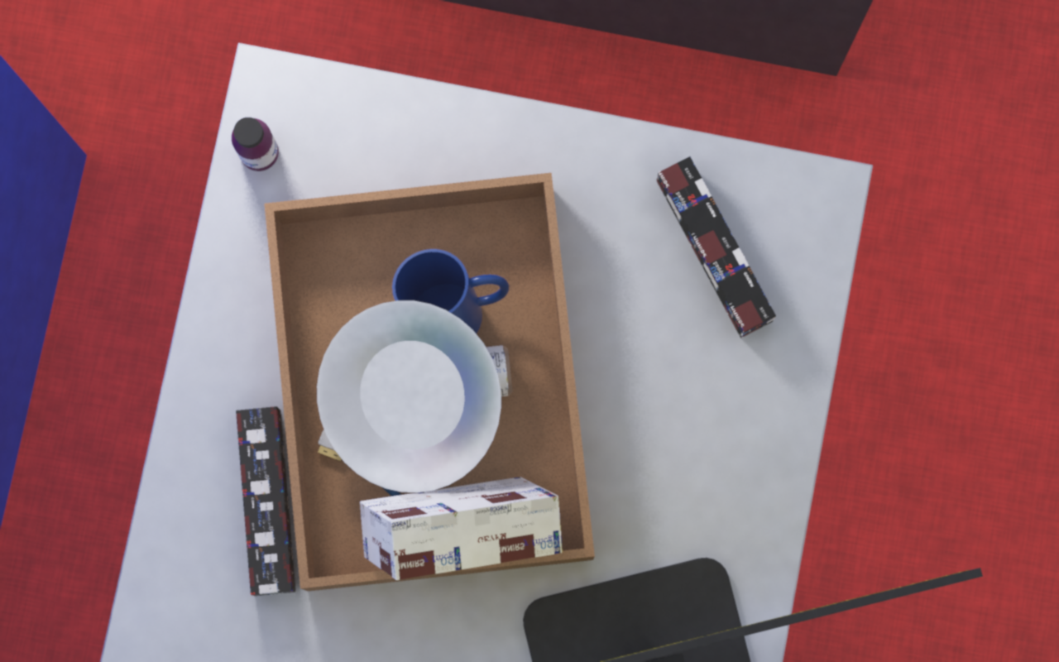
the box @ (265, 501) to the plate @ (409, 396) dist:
0.19 meters.
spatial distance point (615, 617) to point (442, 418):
0.28 meters.
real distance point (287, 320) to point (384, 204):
0.16 meters.
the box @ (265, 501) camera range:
2.45 meters.
